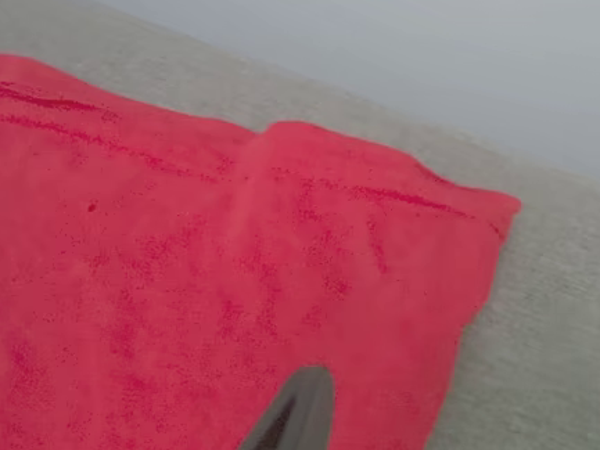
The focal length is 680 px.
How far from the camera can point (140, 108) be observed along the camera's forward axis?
0.281m

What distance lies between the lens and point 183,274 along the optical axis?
23.6cm

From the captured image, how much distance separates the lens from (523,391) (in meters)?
0.199

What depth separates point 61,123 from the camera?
0.275m

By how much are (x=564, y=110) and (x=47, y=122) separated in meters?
0.261

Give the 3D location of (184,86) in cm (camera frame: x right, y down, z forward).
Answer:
(-4.4, -5.5, 29.2)

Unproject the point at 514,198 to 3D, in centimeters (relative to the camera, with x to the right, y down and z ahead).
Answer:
(7.8, -1.0, 24.4)

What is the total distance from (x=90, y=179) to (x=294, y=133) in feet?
0.238

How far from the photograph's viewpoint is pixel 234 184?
254 mm

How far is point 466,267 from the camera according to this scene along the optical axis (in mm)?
225

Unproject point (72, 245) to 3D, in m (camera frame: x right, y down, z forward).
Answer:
(-0.074, 0.008, 0.247)

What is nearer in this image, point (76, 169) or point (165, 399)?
point (165, 399)

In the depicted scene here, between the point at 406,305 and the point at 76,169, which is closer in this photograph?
the point at 406,305

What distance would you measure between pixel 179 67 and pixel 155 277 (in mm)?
104

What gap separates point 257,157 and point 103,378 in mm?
92

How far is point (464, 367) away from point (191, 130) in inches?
5.39

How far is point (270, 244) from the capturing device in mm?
238

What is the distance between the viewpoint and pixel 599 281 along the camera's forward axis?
0.723 ft

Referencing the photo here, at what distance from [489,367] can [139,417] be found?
10.5 centimetres

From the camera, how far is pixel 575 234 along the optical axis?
233mm

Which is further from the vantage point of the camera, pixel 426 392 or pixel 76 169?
pixel 76 169
